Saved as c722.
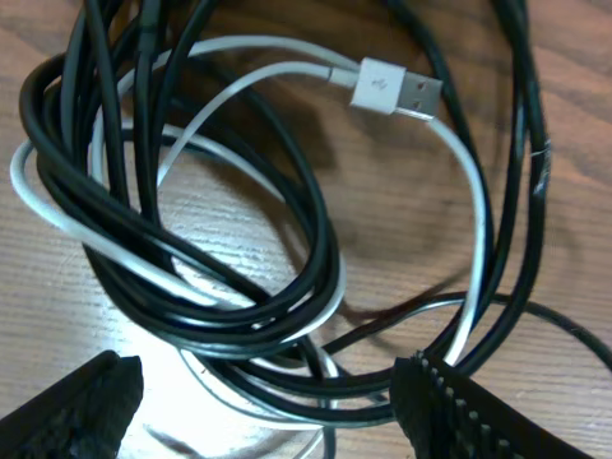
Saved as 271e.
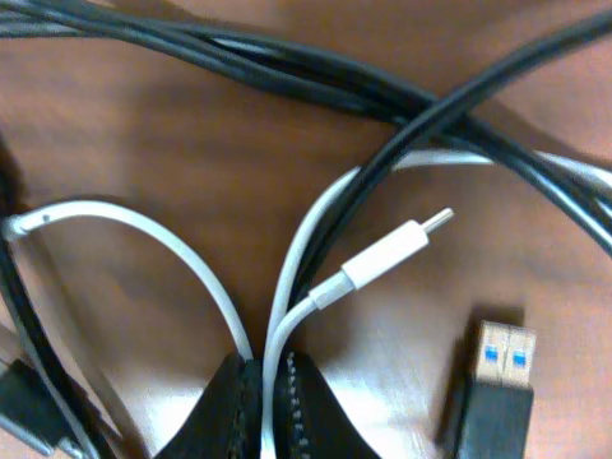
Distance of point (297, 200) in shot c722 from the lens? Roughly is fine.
about 5 inches
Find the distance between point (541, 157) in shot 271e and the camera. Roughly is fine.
about 3 inches
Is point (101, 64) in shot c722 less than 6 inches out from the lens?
yep
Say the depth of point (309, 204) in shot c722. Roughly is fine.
about 5 inches
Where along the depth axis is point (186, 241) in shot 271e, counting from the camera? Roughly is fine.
about 4 inches
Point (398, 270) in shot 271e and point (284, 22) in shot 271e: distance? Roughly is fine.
about 2 inches
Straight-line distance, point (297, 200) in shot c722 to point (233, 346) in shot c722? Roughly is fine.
about 2 inches
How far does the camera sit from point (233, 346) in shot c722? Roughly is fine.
about 4 inches
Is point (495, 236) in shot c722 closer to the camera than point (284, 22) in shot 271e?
nope
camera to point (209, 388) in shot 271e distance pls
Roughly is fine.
about 3 inches
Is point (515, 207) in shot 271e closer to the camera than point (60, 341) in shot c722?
yep
